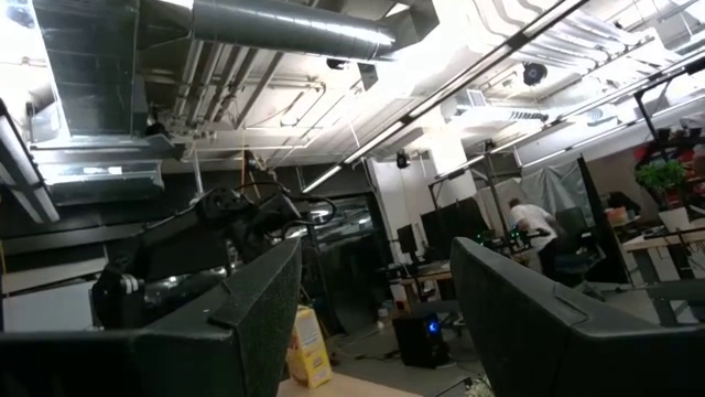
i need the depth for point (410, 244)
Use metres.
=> 4.57
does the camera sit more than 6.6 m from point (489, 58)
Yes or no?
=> no
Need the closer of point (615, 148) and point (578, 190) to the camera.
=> point (578, 190)
